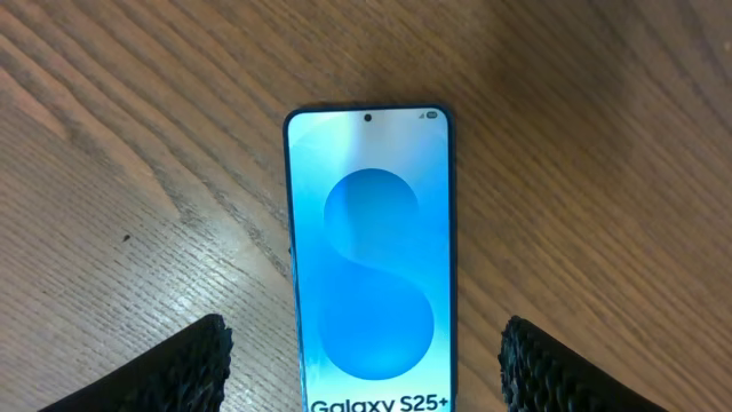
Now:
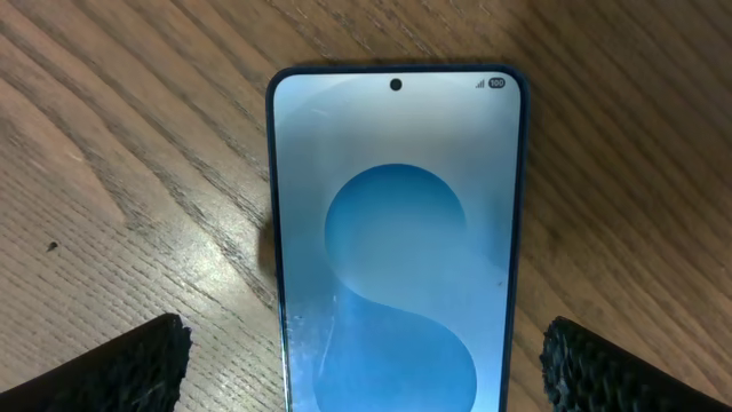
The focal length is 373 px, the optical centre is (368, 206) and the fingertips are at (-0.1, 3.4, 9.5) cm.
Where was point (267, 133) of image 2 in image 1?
[283, 152]
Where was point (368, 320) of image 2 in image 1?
[355, 278]
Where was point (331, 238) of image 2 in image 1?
[329, 220]
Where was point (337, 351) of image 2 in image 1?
[335, 303]
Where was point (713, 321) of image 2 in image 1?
[591, 270]
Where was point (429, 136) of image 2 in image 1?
[391, 150]
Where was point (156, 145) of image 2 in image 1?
[204, 163]
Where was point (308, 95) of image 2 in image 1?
[311, 126]
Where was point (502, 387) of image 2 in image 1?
[452, 326]
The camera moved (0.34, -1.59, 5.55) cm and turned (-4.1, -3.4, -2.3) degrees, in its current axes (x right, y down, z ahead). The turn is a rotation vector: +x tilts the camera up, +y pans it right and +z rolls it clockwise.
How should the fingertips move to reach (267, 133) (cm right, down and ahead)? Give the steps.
Same point in image 1: (283, 152)
Lens distortion: small
Corrected for the turn = (283, 152) rotated by (4.1, 3.4, 2.3) degrees = (308, 122)
Shift in x = 308 - 267 = 41 px
Pixels from centre = 308 - 368 = -60 px
Depth = (focal length * move right - pixels from centre * move ahead) / shift = (373 * 0.34 - (-60) * 5.55) / 41 = (126.82 - (-333)) / 41 = 459.82 / 41 = 11.2 cm
Right of the camera = (x - centre x) * depth / focal length = (267 - 368) * 11.2 / 373 = -3.0 cm
Down from the camera = (y - centre y) * depth / focal length = (133 - 206) * 11.2 / 373 = -2.2 cm
Offset = (right, down, depth) - fingertips = (-3.0, -2.2, 11.2) - (-0.1, 3.4, 9.5) = (-2.9, -5.6, 1.7) cm
Is that point where the fingertips would close? no
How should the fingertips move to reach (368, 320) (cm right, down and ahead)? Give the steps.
Same point in image 1: (355, 278)
Lens distortion: small
Corrected for the turn = (355, 278) rotated by (4.1, 3.4, 2.3) degrees = (375, 250)
Shift in y = 250 - 320 = -70 px
Pixels from centre = 250 - 206 = 44 px
Depth = (focal length * move down - pixels from centre * move ahead) / shift = (373 * (-1.59) - 44 * 5.55) / (-70) = (-593.07 - 244.2) / (-70) = -837.27 / (-70) = 12.0 cm
Right of the camera = (x - centre x) * depth / focal length = (368 - 368) * 12.0 / 373 = 0.0 cm
Down from the camera = (y - centre y) * depth / focal length = (320 - 206) * 12.0 / 373 = 3.7 cm
Offset = (right, down, depth) - fingertips = (0.0, 3.7, 12.0) - (-0.1, 3.4, 9.5) = (0.1, 0.3, 2.5) cm
Is that point where the fingertips would close? no
